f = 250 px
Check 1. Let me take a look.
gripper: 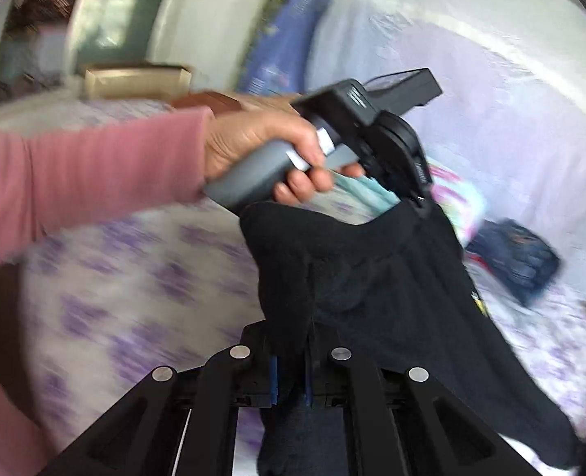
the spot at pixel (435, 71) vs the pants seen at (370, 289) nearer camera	pants seen at (370, 289)
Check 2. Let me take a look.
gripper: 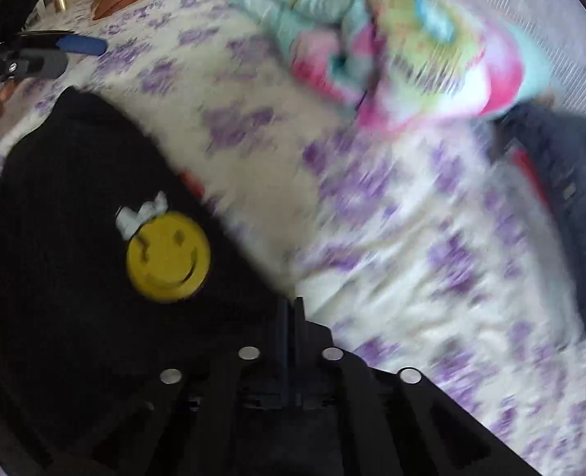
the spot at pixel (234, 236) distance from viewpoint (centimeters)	12.4
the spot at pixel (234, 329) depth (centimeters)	11.5
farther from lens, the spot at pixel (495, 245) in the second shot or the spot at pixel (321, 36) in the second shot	spot at pixel (495, 245) in the second shot
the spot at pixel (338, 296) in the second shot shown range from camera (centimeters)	13.2
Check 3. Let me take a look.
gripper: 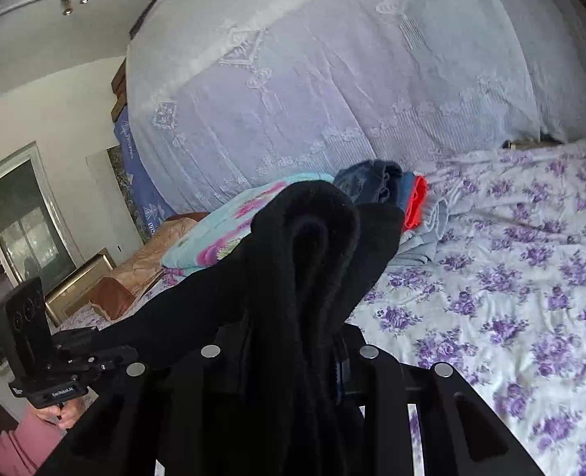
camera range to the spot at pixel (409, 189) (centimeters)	37.4
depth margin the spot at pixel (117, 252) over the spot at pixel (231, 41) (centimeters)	87.6
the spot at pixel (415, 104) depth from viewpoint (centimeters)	46.0
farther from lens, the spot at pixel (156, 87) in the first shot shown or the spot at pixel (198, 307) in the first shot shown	spot at pixel (156, 87) in the first shot shown
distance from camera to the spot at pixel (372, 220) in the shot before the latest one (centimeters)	14.5
